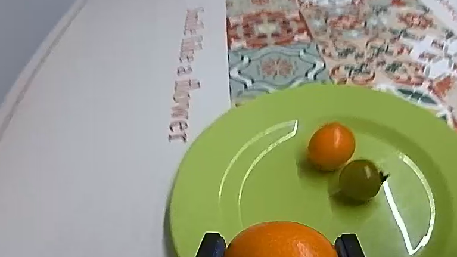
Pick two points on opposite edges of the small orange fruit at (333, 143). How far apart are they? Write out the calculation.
True span ≈ 3.7 cm
Opposite edges: (317, 170), (344, 125)
Span in pixels = √((344 − 317)² + (170 − 125)²) = 52 px
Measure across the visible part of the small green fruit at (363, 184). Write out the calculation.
True span ≈ 2.8 cm
Opposite edges: (340, 171), (377, 193)
Span in pixels = √((377 − 340)² + (193 − 171)²) = 43 px
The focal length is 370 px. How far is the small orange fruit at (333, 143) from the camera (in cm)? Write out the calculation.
Depth = focal length × true span ÷ span in pixels = 370 × 3.7 ÷ 52 = 26.3 cm
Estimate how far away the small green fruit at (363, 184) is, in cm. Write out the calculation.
Depth = focal length × true span ÷ span in pixels = 370 × 2.8 ÷ 43 = 24.1 cm
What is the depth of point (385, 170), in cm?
26.1
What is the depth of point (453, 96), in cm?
33.2
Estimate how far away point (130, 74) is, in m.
0.38
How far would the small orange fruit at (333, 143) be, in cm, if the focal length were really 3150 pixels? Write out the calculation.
Depth = focal length × true span ÷ span in pixels = 3150 × 3.7 ÷ 52 = 224.1 cm
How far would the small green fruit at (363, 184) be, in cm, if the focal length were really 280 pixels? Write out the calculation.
Depth = focal length × true span ÷ span in pixels = 280 × 2.8 ÷ 43 = 18.2 cm
